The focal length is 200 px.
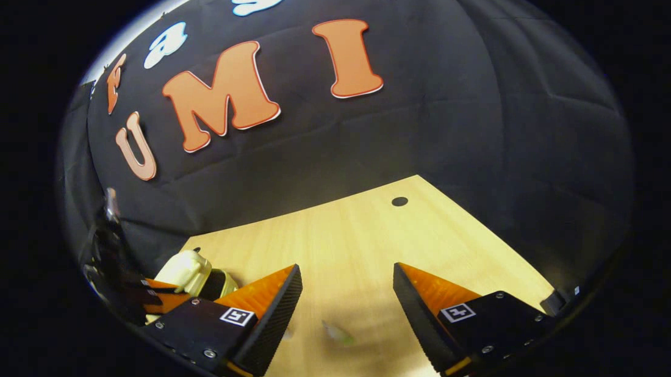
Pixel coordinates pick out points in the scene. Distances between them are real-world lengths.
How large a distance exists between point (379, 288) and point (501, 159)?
0.600m

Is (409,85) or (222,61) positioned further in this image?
(409,85)

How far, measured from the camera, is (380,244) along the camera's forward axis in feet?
1.524

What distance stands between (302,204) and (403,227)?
0.378 m

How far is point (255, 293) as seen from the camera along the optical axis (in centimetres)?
10.3

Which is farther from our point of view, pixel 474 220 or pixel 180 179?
pixel 180 179

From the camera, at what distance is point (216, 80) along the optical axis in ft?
1.309

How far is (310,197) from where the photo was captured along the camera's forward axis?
0.700 meters

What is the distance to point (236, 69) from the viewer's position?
0.395m

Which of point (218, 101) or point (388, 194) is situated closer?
point (218, 101)

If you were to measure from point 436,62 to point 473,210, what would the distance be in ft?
2.190

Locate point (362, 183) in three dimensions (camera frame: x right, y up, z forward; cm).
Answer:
(9.6, 2.1, 69.9)

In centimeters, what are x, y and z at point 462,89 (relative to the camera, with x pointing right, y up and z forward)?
(43.4, 38.3, 48.3)

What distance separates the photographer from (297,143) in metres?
0.572

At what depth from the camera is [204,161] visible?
1.773ft

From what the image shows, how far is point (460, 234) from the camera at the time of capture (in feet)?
1.307

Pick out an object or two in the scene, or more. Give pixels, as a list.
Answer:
- slim tube (339, 333)
- suitcase (191, 271)

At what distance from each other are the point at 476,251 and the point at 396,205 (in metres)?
0.308
